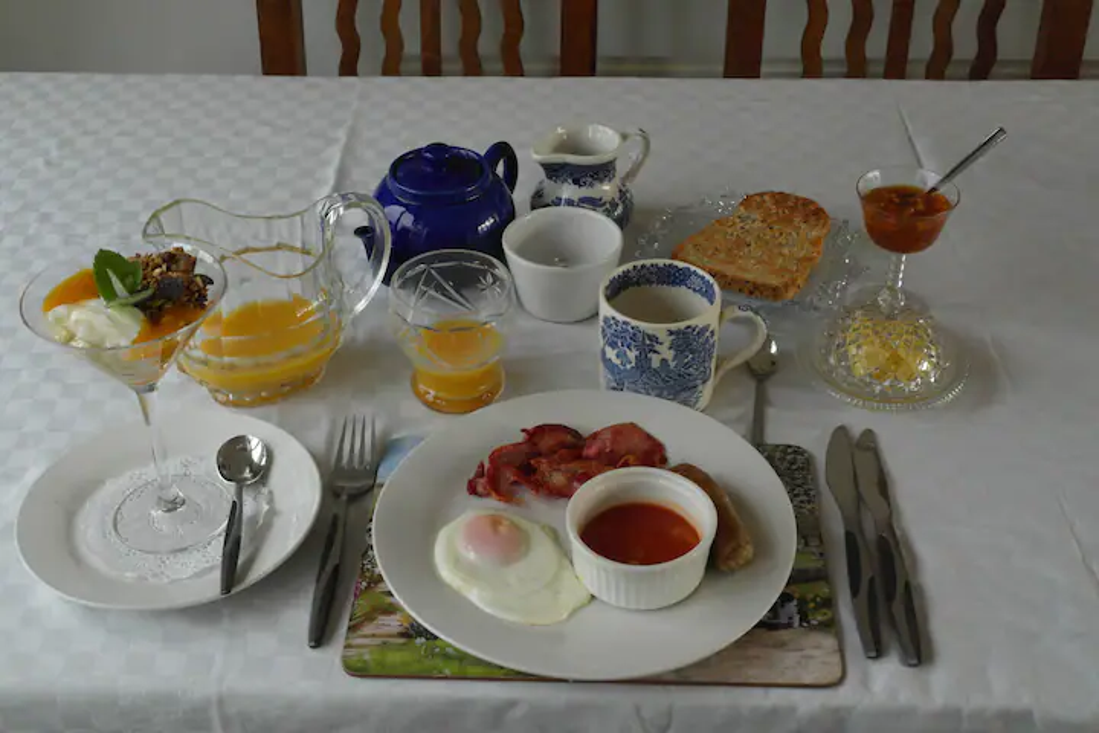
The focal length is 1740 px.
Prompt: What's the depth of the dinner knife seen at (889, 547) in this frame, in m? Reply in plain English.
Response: The dinner knife seen at (889, 547) lies at roughly 1.069 m from the camera.

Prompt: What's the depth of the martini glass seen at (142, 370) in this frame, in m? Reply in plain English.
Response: The martini glass seen at (142, 370) lies at roughly 1.060 m from the camera.

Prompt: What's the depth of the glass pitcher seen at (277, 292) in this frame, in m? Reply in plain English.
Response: The glass pitcher seen at (277, 292) lies at roughly 1.244 m from the camera.

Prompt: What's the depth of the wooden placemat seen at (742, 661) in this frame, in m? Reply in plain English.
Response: The wooden placemat seen at (742, 661) lies at roughly 0.998 m from the camera.

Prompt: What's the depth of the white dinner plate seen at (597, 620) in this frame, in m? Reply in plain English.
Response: The white dinner plate seen at (597, 620) lies at roughly 1.009 m from the camera.

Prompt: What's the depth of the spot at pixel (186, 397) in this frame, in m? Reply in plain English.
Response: The spot at pixel (186, 397) lies at roughly 1.221 m from the camera.

